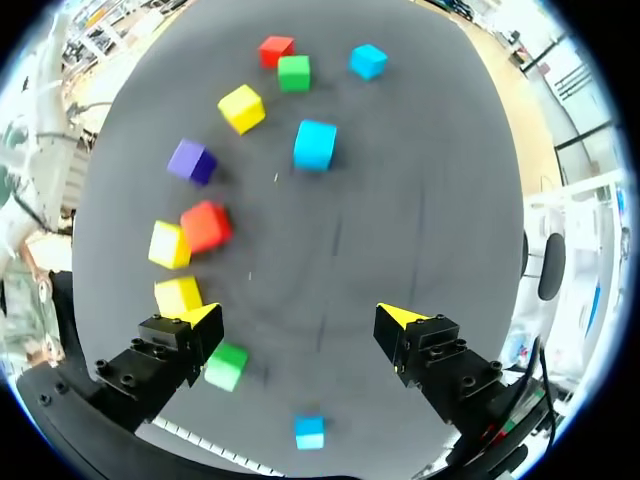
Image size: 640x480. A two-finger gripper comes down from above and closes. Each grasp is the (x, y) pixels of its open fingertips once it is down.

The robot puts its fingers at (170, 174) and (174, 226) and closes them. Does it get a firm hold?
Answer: No

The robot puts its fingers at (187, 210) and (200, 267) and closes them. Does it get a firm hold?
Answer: Yes

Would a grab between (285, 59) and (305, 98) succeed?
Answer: No

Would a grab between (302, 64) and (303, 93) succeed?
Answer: Yes

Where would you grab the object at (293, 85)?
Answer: [[270, 79], [319, 77]]

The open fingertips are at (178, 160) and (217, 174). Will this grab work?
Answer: Yes

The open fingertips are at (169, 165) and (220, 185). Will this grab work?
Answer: Yes

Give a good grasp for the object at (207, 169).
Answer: [[170, 177], [226, 155]]

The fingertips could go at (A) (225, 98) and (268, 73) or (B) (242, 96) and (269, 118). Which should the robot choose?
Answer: B

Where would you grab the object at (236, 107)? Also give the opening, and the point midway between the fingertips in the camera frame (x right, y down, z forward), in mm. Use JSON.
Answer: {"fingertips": [[221, 131], [266, 99]], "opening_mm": 55, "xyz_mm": [-62, -118, 179]}

